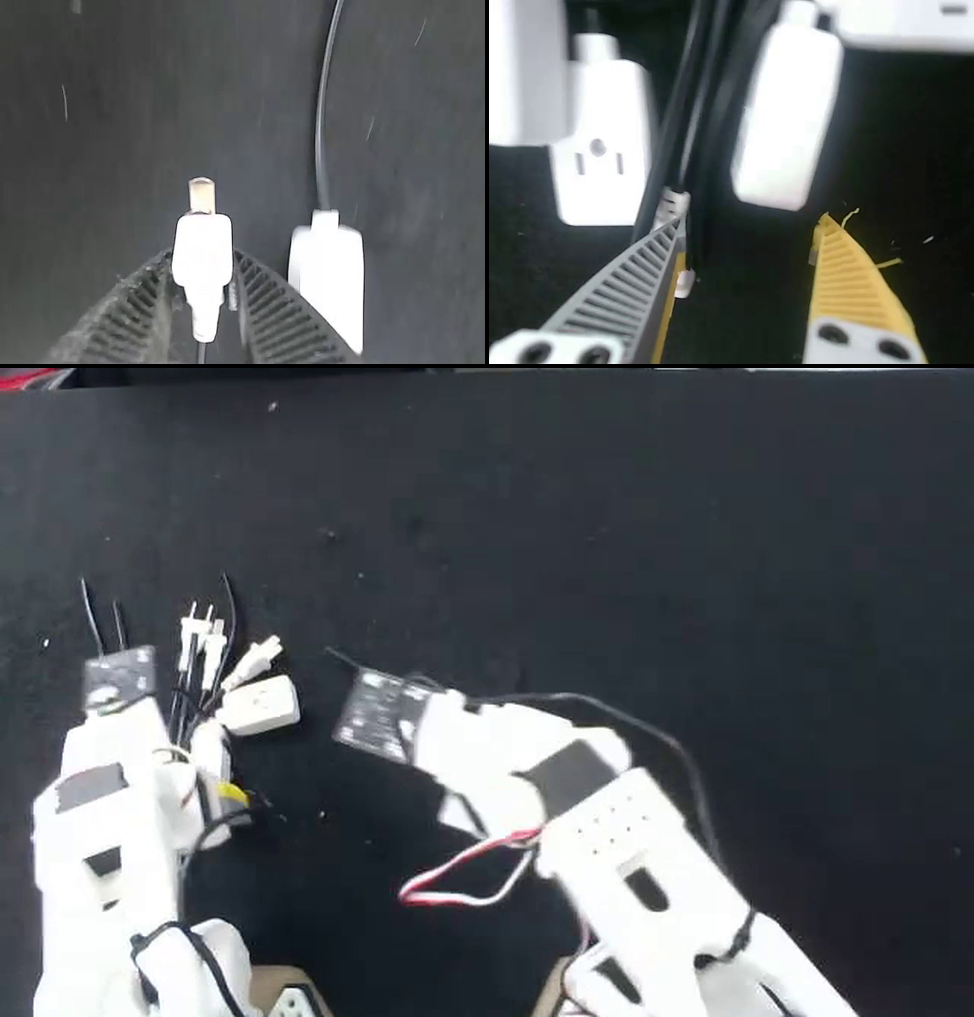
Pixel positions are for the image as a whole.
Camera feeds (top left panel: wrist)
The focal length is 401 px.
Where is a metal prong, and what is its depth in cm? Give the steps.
Position in the image: (201, 195)
Opposite edges: (201, 177), (201, 211)
Size in pixels = 211 - 177 = 34 px
True size ~ 1.0 cm
Distance = focal length * true size / size in pixels = 401 * 1.0 / 34 = 11.8 cm
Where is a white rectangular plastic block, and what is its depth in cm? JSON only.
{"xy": [327, 274], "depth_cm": 17.6}
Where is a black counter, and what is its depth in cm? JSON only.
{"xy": [61, 131], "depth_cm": 15.7}
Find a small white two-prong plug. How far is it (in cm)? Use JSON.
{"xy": [202, 242], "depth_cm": 11.5}
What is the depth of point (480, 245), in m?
0.21
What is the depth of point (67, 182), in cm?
16.1
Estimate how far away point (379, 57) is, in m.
0.18
